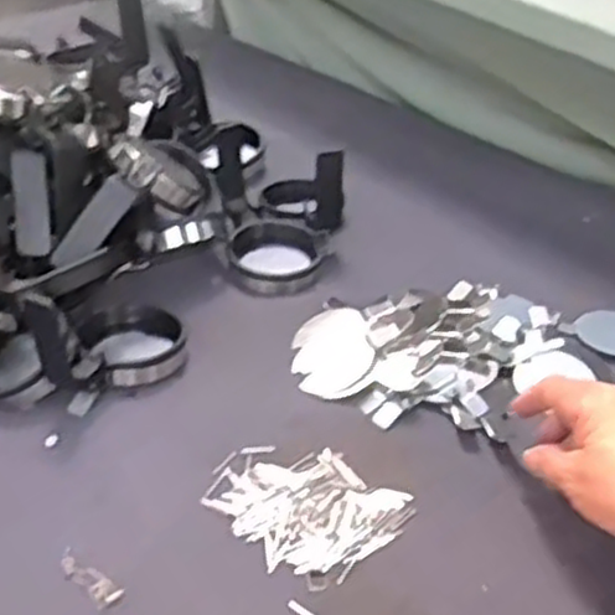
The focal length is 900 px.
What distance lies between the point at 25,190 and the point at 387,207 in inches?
12.15

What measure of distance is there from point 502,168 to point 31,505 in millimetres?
557

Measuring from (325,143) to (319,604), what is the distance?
53.3 cm

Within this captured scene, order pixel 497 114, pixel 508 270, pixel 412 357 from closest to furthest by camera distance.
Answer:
pixel 412 357 < pixel 508 270 < pixel 497 114

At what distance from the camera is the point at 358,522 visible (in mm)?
496

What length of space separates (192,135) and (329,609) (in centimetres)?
46.0

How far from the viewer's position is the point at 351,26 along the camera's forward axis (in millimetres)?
1047

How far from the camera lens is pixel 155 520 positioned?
0.507m

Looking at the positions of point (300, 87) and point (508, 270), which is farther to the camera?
point (300, 87)

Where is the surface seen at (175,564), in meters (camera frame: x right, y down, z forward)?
(-0.070, 0.138, 0.480)

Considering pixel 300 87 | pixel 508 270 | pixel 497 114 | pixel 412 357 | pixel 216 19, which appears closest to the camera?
pixel 412 357

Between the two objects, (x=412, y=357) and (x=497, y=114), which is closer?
(x=412, y=357)

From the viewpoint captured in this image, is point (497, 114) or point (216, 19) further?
point (216, 19)

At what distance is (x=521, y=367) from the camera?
60.1 centimetres

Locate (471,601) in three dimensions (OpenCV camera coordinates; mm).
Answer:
(86, 155, 455)

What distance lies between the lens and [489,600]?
45.5cm

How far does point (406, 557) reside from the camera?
0.481m

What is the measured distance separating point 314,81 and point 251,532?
702mm

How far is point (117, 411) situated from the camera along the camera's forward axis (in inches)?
22.81

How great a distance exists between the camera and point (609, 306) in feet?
2.214

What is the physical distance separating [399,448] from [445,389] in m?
0.056

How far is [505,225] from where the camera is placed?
0.785m

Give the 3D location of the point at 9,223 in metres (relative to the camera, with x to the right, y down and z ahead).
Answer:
(-0.187, -0.051, 0.607)
